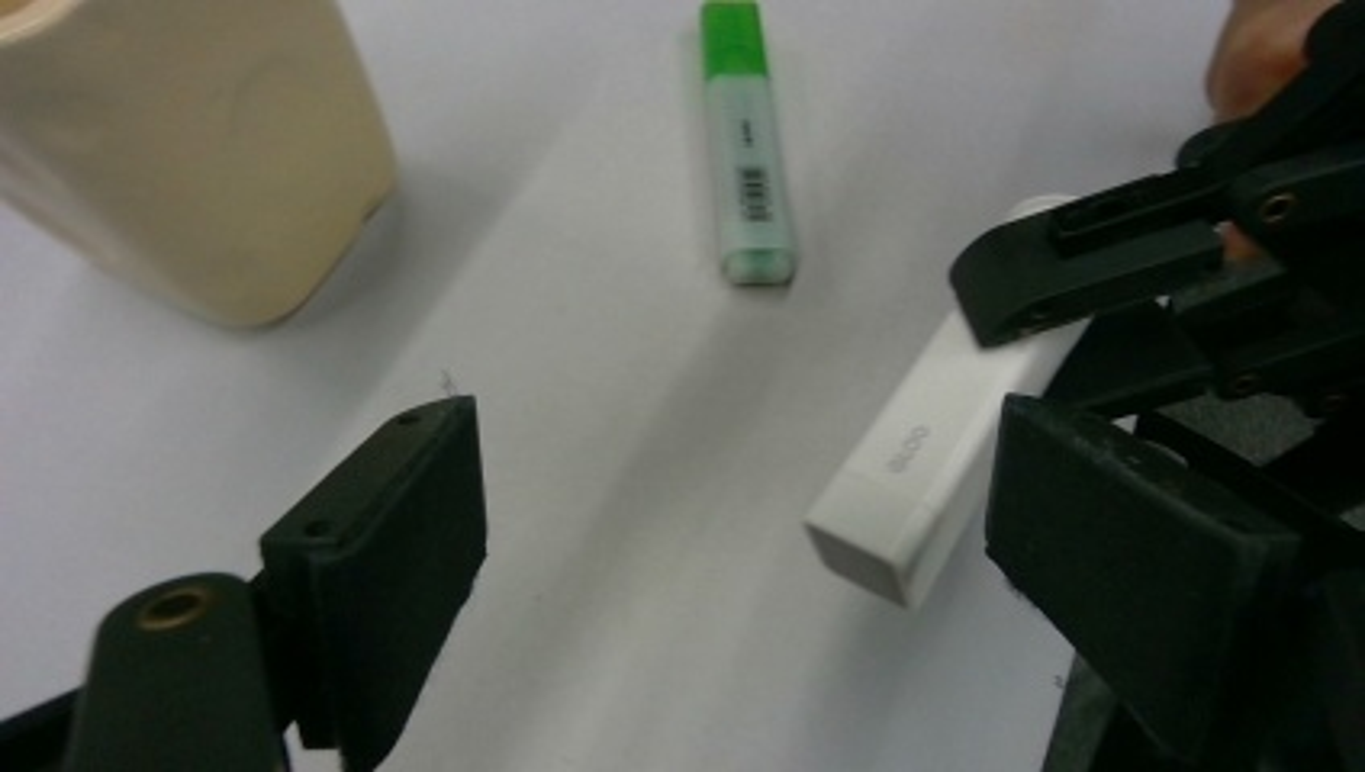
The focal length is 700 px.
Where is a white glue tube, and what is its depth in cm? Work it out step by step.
Location: (742, 117)
Edges: (709, 146), (776, 139)
Size in pixels = √((776 - 709)² + (146 - 139)²) = 67 px
Actual size ≈ 2.4 cm
Distance = focal length × actual size / size in pixels = 700 × 2.4 / 67 = 25.1 cm
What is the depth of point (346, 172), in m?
0.208
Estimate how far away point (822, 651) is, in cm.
19.8
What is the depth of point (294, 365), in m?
0.218
